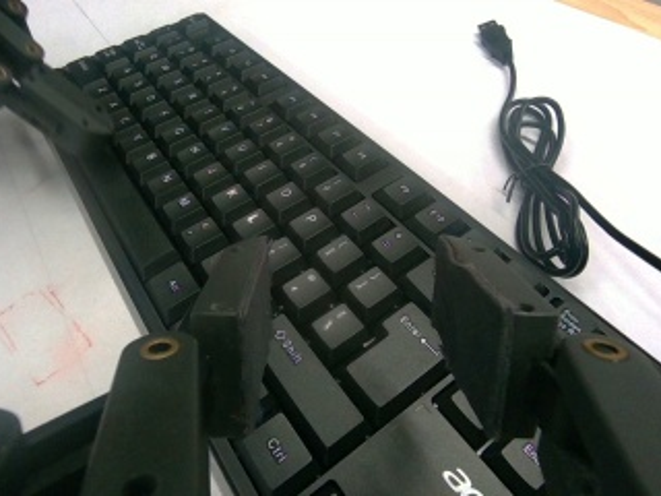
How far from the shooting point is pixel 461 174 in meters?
0.229

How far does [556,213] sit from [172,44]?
0.244m

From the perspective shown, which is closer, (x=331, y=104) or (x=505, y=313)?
(x=505, y=313)

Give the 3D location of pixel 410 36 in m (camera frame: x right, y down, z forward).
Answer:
(0.056, -0.149, 0.317)

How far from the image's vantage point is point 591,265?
19.3 cm

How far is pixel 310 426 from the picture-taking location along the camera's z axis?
0.133 metres

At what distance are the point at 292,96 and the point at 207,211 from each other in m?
0.083

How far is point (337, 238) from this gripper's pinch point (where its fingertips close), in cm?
6.3

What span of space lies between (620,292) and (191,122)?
21.2cm

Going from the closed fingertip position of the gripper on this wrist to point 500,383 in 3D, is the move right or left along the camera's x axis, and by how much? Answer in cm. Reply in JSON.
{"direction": "right", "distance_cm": 2.4}

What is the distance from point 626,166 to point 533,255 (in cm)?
9.2

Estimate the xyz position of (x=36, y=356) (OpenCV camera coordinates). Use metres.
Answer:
(-0.115, 0.042, 0.169)

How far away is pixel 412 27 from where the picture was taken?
32.5cm

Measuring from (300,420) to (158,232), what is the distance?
98 millimetres

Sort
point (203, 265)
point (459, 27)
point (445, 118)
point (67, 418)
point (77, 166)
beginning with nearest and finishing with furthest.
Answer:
1. point (67, 418)
2. point (203, 265)
3. point (77, 166)
4. point (445, 118)
5. point (459, 27)

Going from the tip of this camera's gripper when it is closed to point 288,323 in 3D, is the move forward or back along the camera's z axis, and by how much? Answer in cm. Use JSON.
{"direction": "forward", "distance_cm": 4.1}

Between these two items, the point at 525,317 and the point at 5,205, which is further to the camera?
the point at 5,205

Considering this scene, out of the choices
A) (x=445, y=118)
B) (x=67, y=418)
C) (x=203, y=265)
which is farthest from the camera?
(x=445, y=118)

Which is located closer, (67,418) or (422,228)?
(67,418)

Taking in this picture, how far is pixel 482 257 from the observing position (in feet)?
0.293

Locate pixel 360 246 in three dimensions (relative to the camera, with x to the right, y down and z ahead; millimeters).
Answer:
(11, 0, 175)

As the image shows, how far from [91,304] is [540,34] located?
0.330 meters

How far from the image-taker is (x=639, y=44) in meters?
0.309

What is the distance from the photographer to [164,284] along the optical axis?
0.547 feet

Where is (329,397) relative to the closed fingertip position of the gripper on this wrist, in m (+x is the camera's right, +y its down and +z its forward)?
(-0.005, 0.040, 0.025)

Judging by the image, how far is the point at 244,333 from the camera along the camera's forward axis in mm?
73

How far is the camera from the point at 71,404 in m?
0.158
